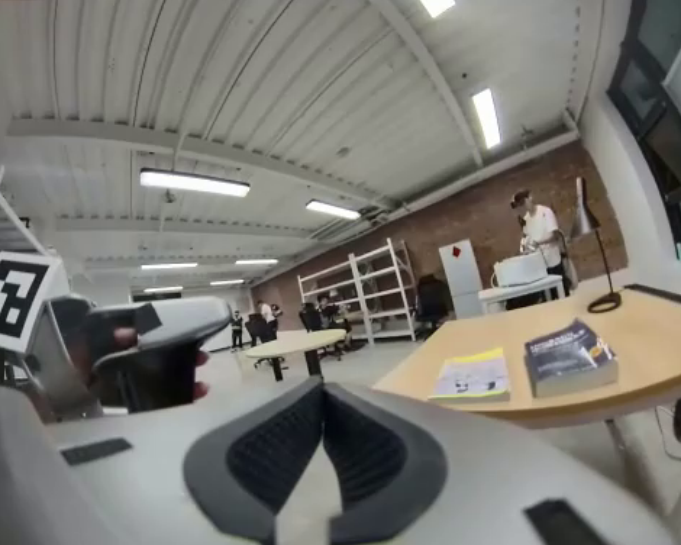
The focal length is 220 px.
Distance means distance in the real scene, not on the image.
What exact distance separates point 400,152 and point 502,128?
5.218 feet

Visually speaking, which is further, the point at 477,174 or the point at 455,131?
the point at 477,174

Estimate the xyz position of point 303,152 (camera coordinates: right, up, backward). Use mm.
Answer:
(-432, 1459, -2433)

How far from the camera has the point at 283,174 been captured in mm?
2457

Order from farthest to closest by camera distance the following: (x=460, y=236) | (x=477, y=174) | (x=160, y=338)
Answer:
(x=460, y=236)
(x=477, y=174)
(x=160, y=338)

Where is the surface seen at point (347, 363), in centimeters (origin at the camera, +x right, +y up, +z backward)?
(12.4, -153.2, -354.7)

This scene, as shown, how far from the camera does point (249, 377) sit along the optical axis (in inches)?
140.36

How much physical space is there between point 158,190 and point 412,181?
13.241 feet

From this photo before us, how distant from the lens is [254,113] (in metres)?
1.66

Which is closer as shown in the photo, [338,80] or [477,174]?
[338,80]

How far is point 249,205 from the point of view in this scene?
328.3cm

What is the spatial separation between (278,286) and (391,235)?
3.52m

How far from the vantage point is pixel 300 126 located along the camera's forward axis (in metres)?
2.00

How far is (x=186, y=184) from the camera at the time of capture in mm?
1834

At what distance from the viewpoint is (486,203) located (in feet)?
11.25

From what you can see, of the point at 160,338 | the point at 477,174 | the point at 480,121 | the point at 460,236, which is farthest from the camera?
the point at 460,236

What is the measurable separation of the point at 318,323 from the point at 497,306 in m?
3.04

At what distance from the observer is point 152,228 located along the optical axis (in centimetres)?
267.1

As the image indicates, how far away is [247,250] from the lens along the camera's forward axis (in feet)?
17.18

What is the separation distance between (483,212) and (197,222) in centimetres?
501.1

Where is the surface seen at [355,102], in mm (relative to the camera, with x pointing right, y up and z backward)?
(177, 1672, -1831)

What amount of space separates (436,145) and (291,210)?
8.710ft

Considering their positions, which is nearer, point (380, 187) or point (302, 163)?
point (302, 163)
